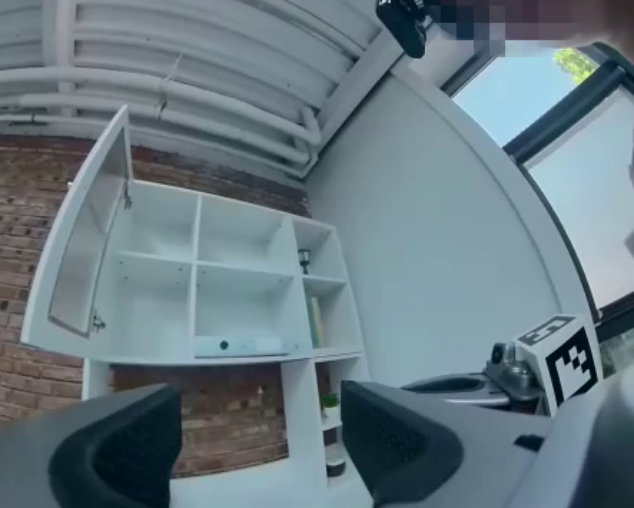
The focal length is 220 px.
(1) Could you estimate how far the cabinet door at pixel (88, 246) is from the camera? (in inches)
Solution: It's about 13 inches away.
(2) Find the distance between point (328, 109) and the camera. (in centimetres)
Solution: Point (328, 109) sits about 158 centimetres away.
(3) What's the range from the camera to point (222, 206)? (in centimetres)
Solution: Somewhere near 89 centimetres.
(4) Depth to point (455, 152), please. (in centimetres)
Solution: About 93 centimetres from the camera.
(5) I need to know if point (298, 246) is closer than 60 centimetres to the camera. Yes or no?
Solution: no
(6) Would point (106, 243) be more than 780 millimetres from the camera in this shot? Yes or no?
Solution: no
